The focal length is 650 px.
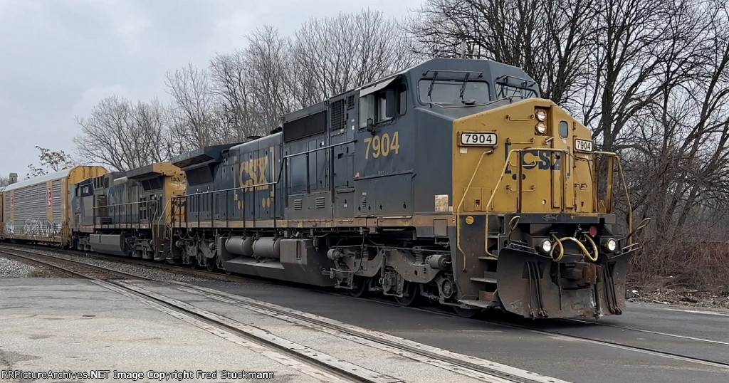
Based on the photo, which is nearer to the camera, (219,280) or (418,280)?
(418,280)

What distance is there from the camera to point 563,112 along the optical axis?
9359mm

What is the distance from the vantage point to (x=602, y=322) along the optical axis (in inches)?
362

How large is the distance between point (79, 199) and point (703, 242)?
25.3m

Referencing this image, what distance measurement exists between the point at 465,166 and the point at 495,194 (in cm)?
56

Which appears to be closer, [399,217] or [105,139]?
[399,217]

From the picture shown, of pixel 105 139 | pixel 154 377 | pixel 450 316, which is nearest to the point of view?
pixel 154 377

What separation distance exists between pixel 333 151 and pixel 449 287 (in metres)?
3.98

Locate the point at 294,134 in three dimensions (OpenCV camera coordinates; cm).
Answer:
(-149, -120, 1389)

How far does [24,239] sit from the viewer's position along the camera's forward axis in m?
37.5

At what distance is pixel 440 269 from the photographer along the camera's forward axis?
918cm

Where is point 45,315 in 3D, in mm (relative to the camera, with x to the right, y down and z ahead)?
(-4546, 1773, 9328)

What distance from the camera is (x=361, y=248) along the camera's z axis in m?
11.6

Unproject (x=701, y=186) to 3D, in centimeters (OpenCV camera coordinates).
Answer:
(873, -14, 1692)

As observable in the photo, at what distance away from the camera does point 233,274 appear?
1775 cm

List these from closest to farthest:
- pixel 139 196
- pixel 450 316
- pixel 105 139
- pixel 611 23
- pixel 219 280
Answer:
pixel 450 316 → pixel 219 280 → pixel 611 23 → pixel 139 196 → pixel 105 139

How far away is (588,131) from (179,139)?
48.1 m

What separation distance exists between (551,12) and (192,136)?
35.0 meters

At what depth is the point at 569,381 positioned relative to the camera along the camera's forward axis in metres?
5.65

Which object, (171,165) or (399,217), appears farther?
(171,165)

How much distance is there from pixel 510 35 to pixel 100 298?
15.3m

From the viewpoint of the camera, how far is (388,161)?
1047cm

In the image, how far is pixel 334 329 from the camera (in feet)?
27.2
